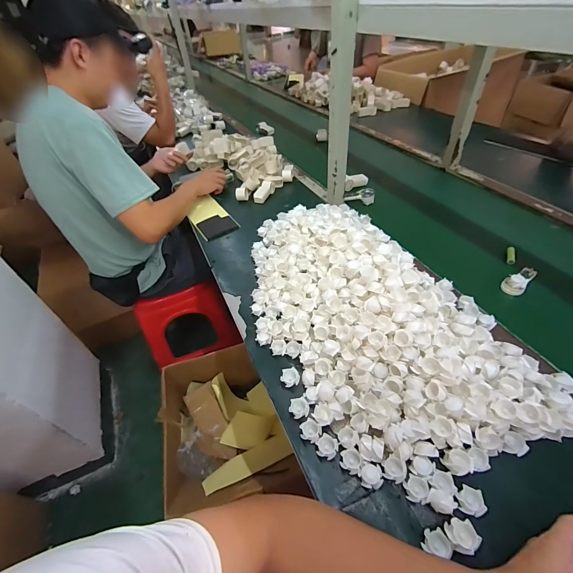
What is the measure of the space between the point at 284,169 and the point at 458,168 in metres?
0.56

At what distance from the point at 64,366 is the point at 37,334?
0.510ft

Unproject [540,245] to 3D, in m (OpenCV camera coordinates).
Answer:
(0.626, -0.099, 0.760)

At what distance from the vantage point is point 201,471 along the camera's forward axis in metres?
0.86

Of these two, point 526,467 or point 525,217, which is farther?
point 525,217

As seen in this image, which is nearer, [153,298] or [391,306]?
[391,306]

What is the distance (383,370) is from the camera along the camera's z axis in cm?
48.3

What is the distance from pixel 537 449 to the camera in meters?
0.43

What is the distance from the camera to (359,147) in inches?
45.44

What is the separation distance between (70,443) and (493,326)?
4.037ft

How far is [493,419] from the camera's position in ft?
1.32

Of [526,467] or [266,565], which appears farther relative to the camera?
[526,467]

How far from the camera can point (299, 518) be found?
34.3 centimetres

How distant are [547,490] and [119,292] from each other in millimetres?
1135

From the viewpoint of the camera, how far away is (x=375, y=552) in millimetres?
322

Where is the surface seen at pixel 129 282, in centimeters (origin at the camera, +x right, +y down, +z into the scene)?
(-52.5, -1.1, 99.3)

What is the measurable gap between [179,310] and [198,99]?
1.33 m

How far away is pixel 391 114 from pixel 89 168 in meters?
0.94

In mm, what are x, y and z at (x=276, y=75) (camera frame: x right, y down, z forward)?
(-75, -1581, 2306)

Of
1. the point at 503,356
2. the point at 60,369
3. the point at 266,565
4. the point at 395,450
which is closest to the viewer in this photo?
the point at 266,565

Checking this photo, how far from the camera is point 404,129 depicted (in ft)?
3.46

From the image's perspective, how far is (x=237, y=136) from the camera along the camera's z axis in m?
1.29

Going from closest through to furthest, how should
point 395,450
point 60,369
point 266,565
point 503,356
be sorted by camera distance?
point 266,565, point 395,450, point 503,356, point 60,369
